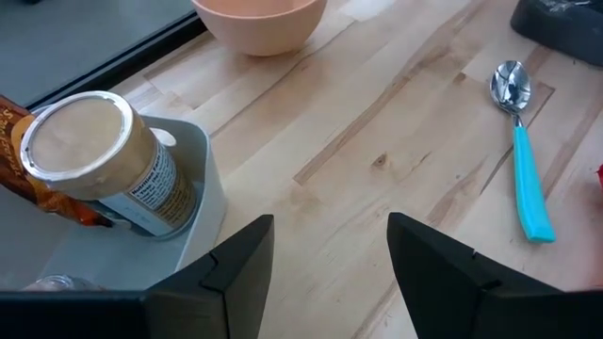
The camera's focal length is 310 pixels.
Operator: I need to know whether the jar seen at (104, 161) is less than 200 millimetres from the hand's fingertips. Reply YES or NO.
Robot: YES
